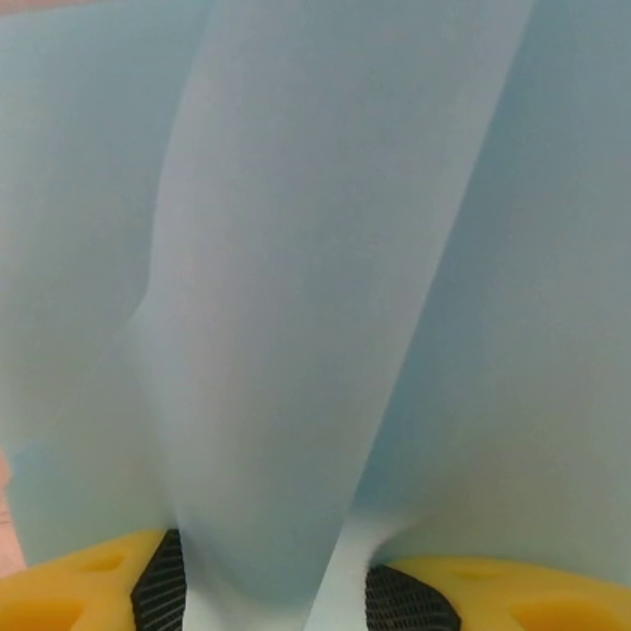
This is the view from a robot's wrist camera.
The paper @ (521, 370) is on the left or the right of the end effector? right
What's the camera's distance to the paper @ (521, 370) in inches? 2.7
